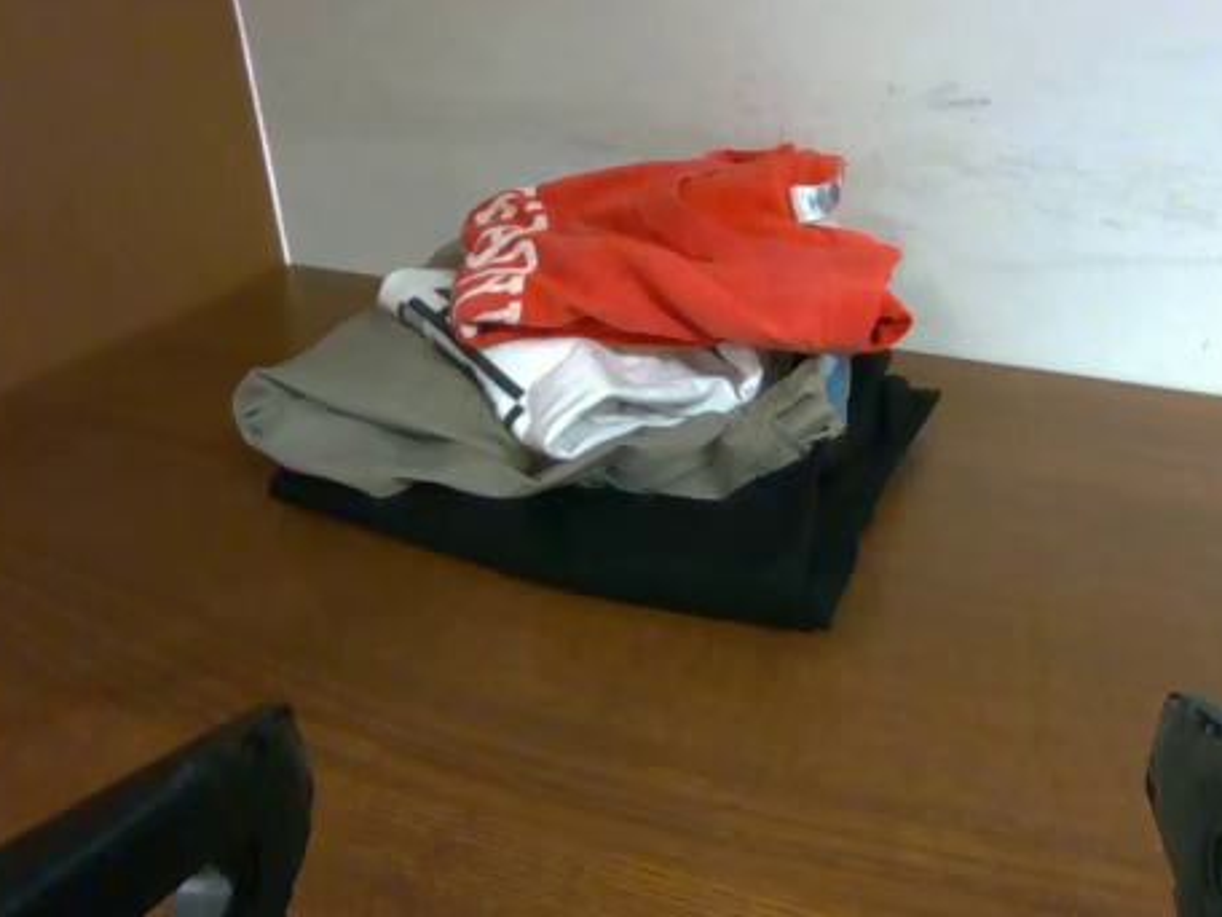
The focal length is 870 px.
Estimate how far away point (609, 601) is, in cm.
37.3
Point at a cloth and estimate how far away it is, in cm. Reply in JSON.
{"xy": [749, 556], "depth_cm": 35.2}
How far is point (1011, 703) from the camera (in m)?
0.333
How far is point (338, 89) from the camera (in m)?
0.667
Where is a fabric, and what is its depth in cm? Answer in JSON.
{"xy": [647, 256], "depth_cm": 40.8}
